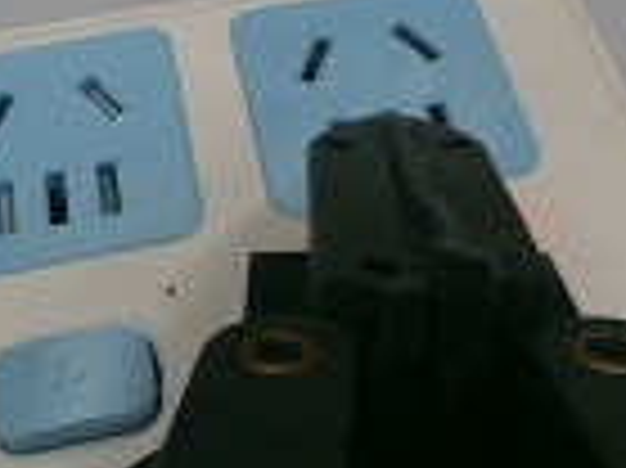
Determine the distance from the power strip near (47, 267) to the surface at (592, 425). I need it in cm.
6.9 cm or so.
closer one? the power strip near (47, 267) / the surface at (389, 213)
Pretty sure it's the surface at (389, 213).
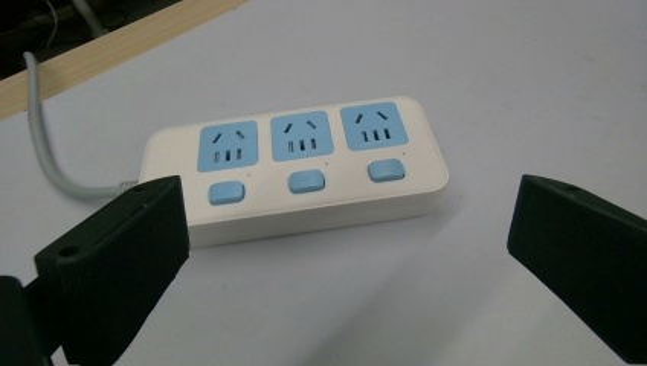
Determine the distance from the strip near (296, 162) to the surface at (405, 235). I need it in cm.
7.3 cm or so.
closer one? the surface at (548, 26) / the strip near (296, 162)
Pretty sure it's the strip near (296, 162).
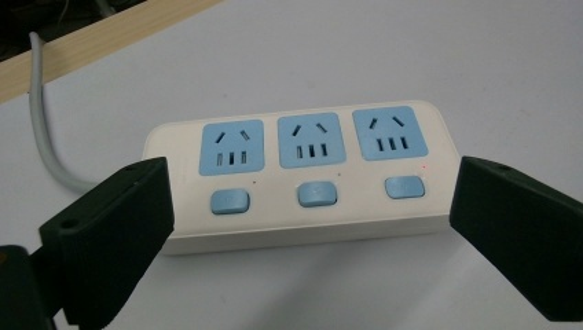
Determine the distance from the white power strip near (303, 176) to the surface at (156, 47). I need it in cm.
19.7 cm or so.
closer one? the surface at (52, 139) / the white power strip near (303, 176)
Pretty sure it's the white power strip near (303, 176).
